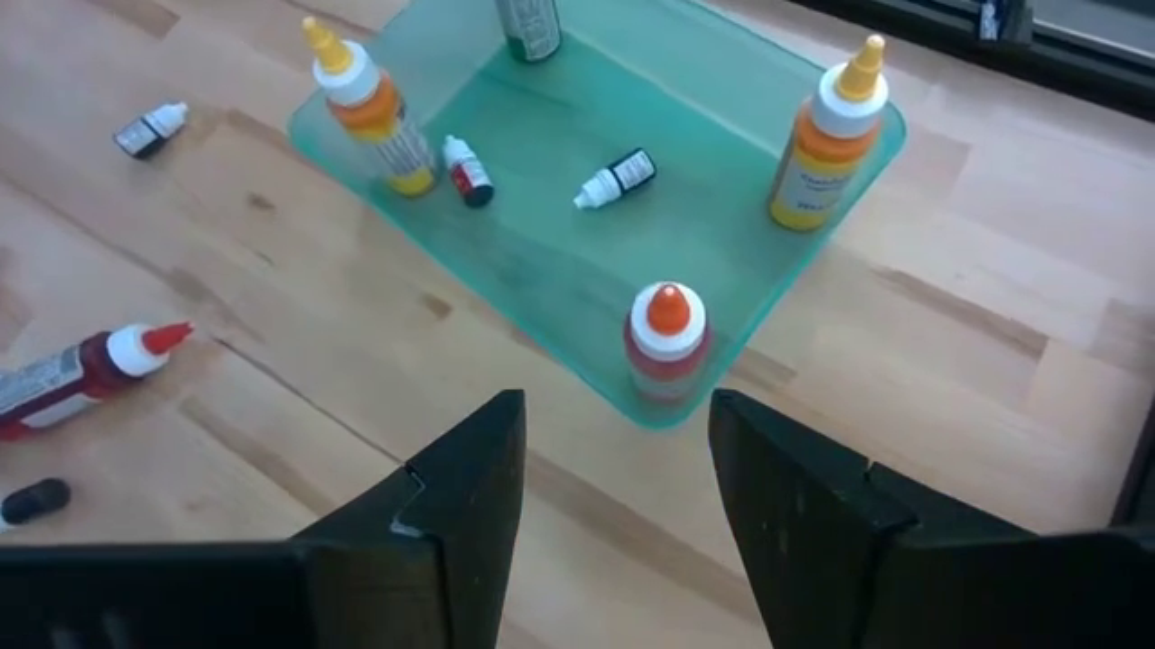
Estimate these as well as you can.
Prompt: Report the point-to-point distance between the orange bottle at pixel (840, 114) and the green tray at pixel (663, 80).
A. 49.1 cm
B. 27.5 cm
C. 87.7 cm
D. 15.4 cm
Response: D

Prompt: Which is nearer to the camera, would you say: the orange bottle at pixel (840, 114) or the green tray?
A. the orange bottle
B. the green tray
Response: A

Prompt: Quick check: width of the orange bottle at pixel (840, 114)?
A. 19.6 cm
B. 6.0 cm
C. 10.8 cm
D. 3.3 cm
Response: D

